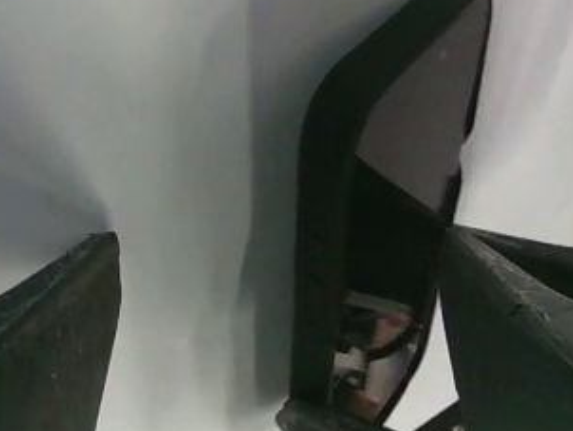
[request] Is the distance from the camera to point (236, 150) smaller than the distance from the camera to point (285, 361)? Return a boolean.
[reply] True
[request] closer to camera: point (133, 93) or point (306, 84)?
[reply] point (133, 93)
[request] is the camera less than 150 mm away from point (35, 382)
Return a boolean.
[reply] True
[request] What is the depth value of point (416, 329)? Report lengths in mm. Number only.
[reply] 247
